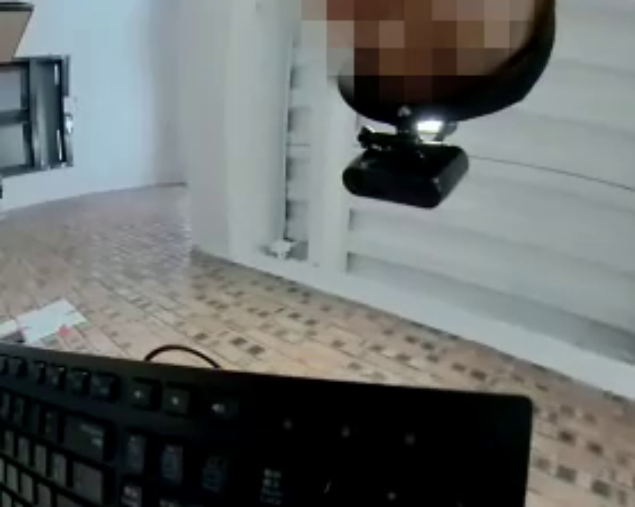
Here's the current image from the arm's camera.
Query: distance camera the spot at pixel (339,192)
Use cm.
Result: Approximately 174.3 centimeters
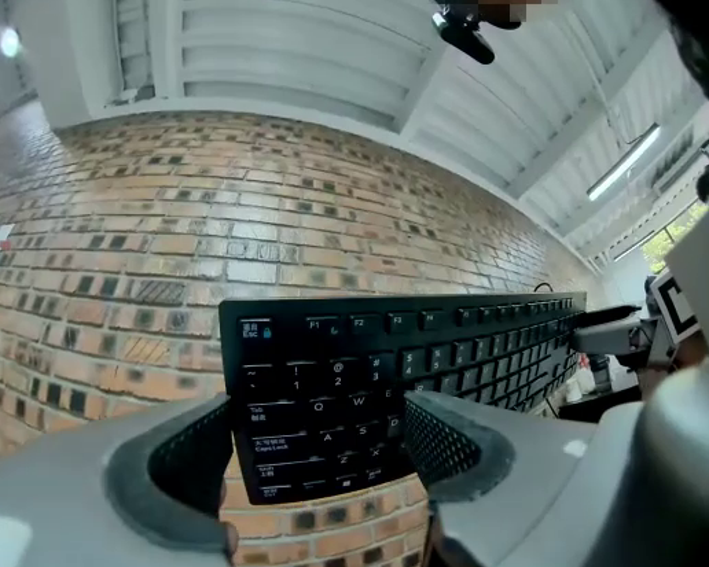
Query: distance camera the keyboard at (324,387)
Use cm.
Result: Approximately 8.5 centimeters
